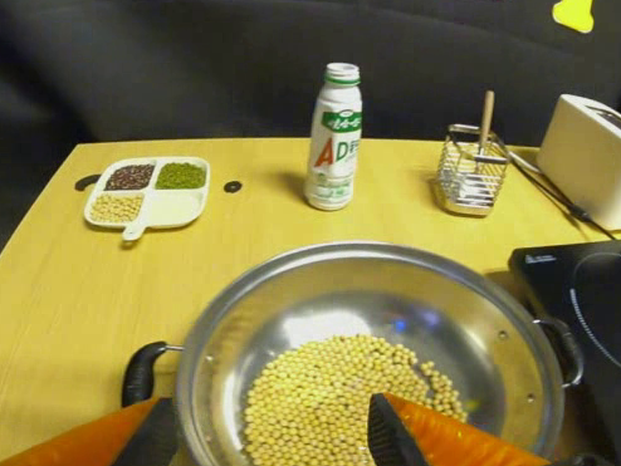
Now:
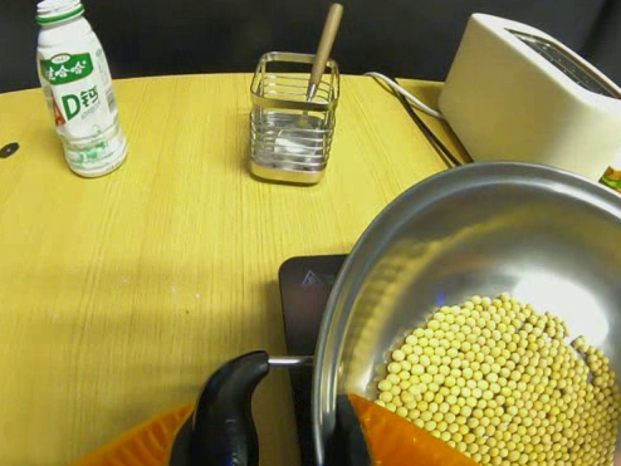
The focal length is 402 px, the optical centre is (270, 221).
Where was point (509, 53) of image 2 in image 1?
[591, 123]
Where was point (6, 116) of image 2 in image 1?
[217, 157]
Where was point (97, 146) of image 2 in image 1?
[345, 185]
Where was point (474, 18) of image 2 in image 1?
[562, 98]
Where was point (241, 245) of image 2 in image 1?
[462, 253]
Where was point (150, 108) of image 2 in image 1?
hidden
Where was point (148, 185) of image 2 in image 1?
[378, 216]
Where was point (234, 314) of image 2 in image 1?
hidden
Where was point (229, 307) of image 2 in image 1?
hidden
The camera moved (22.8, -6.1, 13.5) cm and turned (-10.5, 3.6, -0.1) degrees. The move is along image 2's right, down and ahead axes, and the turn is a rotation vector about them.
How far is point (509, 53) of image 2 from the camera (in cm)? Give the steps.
Same point in image 1: (591, 123)
Lens distortion: too large to triangulate
Depth by eye ~ 29.5 cm
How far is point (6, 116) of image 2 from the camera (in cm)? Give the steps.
Same point in image 1: (217, 157)
Lens distortion: too large to triangulate
Depth by eye ~ 46.0 cm
